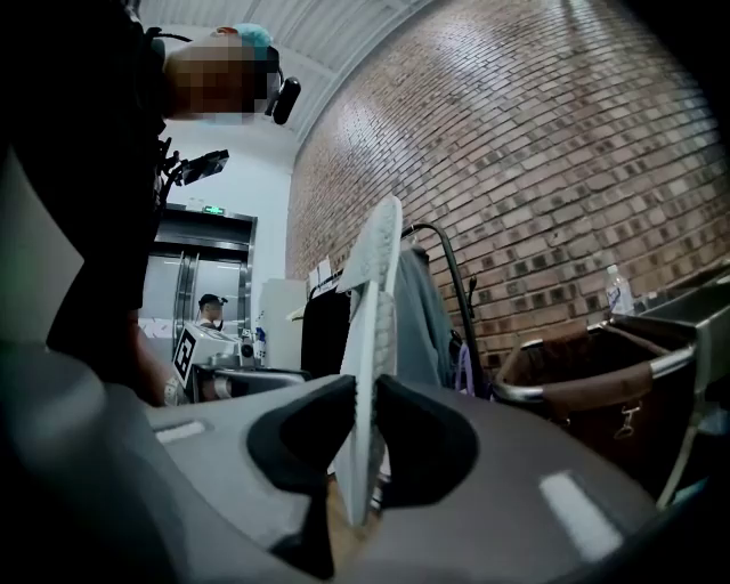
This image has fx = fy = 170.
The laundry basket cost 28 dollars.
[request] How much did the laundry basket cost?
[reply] The laundry basket cost 28 dollars.
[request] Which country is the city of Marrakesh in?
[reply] Morocco
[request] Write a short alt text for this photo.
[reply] A gripper holds up a pale item in a room with a brick wall, while a person in dark clothing stands nearby.
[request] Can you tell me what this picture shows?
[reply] It shows a wrist-camera view of a gripper with black fingers grasping a white slipper, with a person on the left, hanging clothes, a brown basket and a brick wall behind.
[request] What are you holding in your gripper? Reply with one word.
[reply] Slipper
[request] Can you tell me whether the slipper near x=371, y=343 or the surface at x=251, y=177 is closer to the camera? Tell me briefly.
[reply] The slipper near x=371, y=343.
